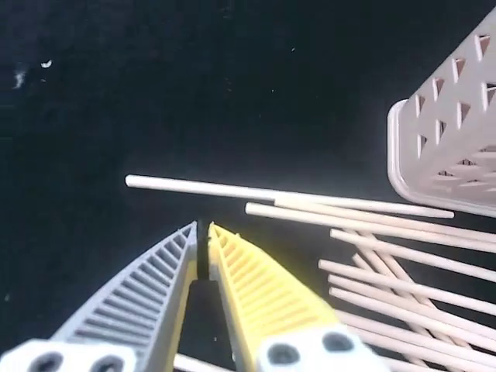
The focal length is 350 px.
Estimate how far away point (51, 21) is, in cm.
23.7
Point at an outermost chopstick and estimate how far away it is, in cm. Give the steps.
Position in the image: (279, 194)
Edges: (125, 180), (452, 213)
Size in pixels = √((452 − 125)² + (213 − 180)²) = 329 px
Physical size ≈ 19.6 cm
Depth = focal length × physical size / size in pixels = 350 × 19.6 / 329 = 20.9 cm
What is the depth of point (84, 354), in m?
0.069
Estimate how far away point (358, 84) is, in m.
0.243
